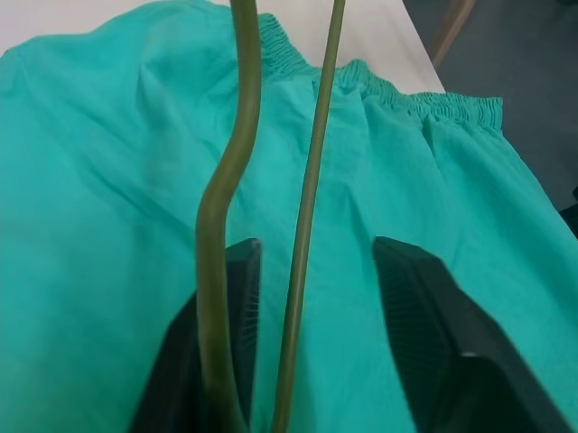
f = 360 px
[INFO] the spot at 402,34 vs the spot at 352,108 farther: The spot at 402,34.
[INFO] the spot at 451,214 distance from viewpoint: 19.7cm.
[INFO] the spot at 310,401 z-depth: 12.6cm.
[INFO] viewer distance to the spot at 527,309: 18.0cm.
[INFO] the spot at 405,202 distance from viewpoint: 19.6cm.
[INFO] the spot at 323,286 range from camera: 15.6cm.
